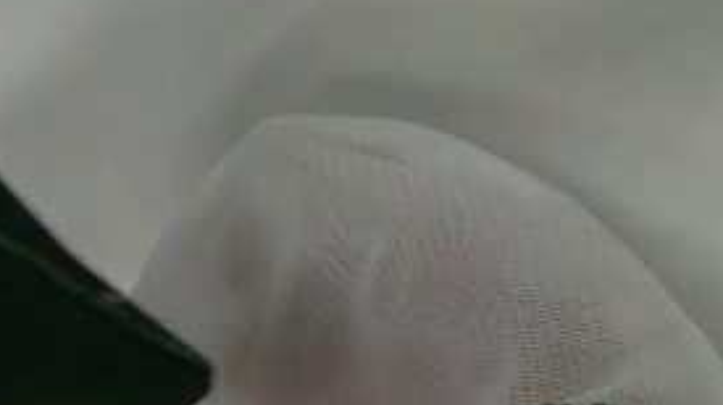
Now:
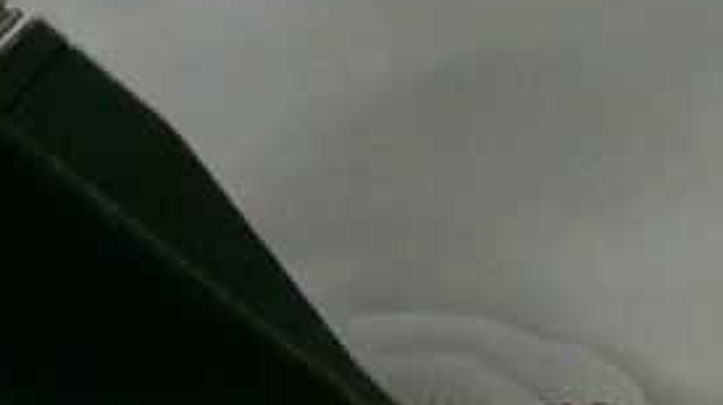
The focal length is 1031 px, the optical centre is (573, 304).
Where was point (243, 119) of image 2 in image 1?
[221, 62]
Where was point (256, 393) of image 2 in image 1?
moved
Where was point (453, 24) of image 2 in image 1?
out of view
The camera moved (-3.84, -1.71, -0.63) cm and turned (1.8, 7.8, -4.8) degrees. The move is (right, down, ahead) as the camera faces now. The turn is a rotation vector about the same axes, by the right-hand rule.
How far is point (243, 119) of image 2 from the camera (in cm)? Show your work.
In image 1: (221, 62)
Lens distortion: small
With the camera's turn undone = (221, 62) rotated by (-1.8, -7.8, 4.8) degrees = (81, 47)
Shift in x = 81 - 243 = -162 px
Pixels from centre = 81 - 573 = -492 px
Depth = (focal length * move right - pixels from centre * move ahead) / shift = (1031 * (-3.84) - (-492) * (-0.63)) / (-162) = (-3959.04 - 309.96) / (-162) = -4269 / (-162) = 26.4 cm
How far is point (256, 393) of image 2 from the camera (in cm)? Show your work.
In image 1: it moved, so can't triangulate
Depth ~ 12.8 cm
